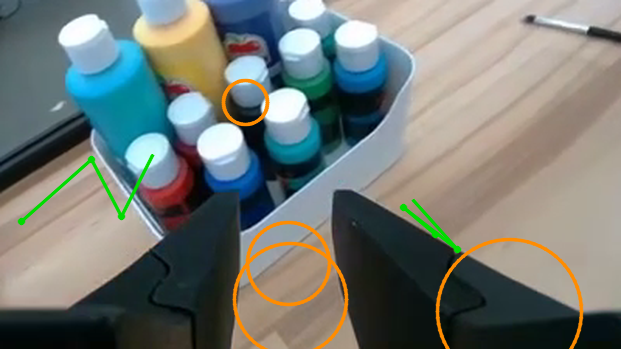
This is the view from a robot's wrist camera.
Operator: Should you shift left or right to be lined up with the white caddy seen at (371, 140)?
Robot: right
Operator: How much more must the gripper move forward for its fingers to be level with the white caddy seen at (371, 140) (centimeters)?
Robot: around 20.4 cm
